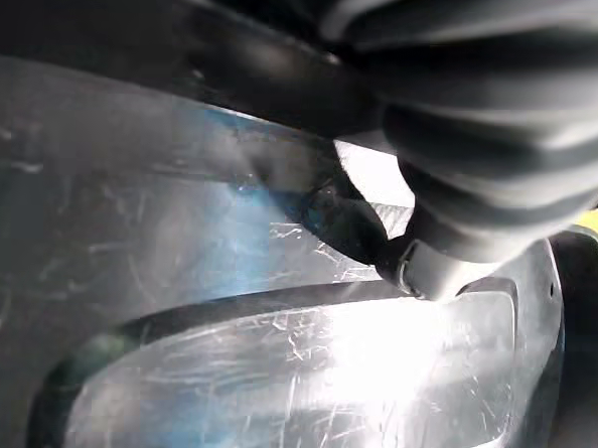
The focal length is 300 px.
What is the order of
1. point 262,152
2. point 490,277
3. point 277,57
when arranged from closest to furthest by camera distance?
point 277,57 → point 262,152 → point 490,277

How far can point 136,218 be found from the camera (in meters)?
0.084

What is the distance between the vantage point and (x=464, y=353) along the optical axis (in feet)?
0.429

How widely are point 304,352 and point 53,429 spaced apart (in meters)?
0.069

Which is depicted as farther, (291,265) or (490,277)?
(490,277)

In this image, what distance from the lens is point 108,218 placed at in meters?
0.082

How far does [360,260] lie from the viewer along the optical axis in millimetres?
105

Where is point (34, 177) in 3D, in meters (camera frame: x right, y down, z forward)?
(-0.063, -0.011, 0.076)

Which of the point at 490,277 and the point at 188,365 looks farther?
the point at 490,277

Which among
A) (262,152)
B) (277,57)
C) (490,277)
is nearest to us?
(277,57)

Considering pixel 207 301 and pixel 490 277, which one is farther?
pixel 490 277

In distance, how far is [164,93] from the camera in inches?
3.34

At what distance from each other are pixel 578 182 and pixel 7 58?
120 mm

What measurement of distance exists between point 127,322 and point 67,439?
0.104ft

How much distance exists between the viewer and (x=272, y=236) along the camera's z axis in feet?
0.312

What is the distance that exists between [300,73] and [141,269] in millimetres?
67

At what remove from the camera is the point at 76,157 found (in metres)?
0.079

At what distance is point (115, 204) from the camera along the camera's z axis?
0.082m

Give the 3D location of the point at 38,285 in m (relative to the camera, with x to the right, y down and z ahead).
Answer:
(-0.064, 0.015, 0.077)

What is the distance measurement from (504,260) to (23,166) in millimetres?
120

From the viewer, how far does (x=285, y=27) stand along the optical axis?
0.063 meters

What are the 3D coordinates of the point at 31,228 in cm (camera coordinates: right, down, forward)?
(-6.5, 0.1, 7.6)

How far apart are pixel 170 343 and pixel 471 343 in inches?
4.81
